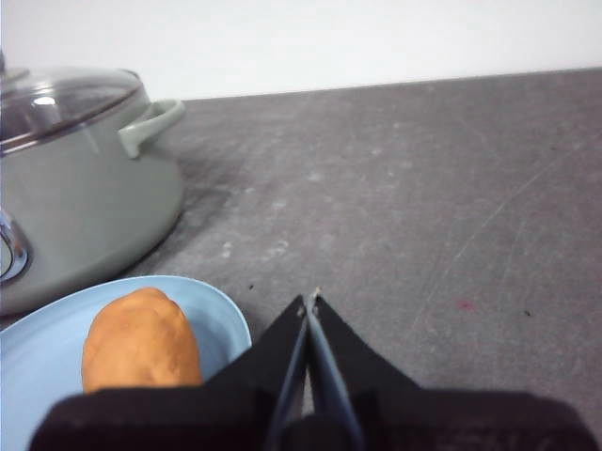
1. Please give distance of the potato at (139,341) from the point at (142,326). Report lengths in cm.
roughly 1.0 centimetres
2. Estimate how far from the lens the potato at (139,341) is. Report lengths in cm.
roughly 22.1 centimetres
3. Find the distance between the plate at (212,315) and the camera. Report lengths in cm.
roughly 29.6 centimetres
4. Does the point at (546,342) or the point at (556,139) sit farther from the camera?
the point at (556,139)
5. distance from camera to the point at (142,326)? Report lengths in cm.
roughly 22.9 centimetres
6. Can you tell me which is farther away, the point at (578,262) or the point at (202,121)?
the point at (202,121)
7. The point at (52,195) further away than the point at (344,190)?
no
